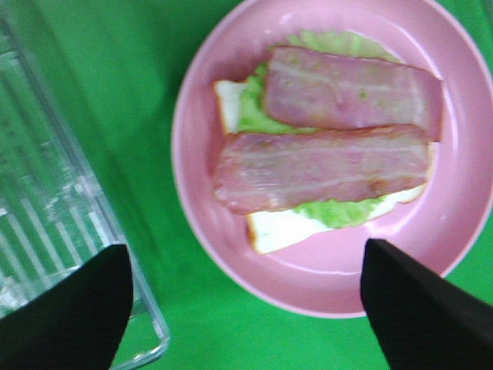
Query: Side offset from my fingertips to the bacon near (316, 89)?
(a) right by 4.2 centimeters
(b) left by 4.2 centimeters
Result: a
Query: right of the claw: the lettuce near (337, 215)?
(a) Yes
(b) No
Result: a
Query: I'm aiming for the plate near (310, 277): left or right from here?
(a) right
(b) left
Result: a
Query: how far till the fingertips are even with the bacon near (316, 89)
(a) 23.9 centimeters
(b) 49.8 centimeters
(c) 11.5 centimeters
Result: c
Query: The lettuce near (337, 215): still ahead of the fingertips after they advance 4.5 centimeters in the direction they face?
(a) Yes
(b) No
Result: a
